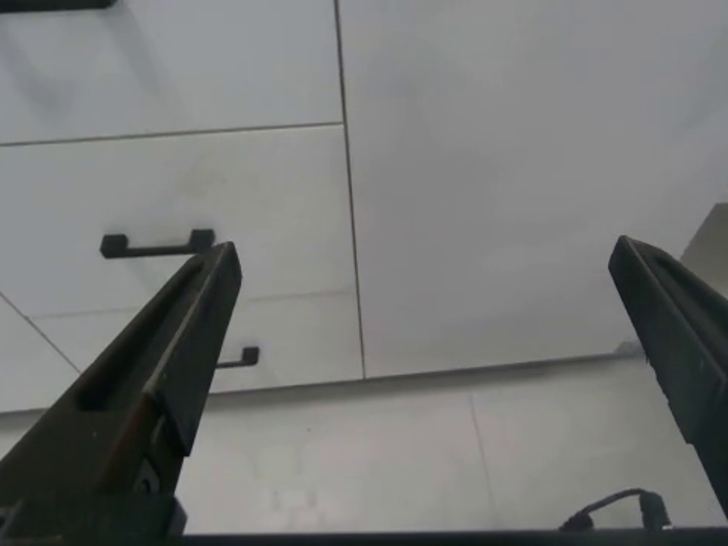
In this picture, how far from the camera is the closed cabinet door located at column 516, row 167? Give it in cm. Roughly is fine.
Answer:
47 cm
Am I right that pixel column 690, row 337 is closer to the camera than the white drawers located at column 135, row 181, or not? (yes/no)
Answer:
Yes
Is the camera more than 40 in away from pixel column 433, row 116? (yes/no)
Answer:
No
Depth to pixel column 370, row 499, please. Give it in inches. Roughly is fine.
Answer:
29 in
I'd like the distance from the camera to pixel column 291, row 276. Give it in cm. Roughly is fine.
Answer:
57 cm
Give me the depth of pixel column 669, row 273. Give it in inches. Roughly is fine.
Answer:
4 in
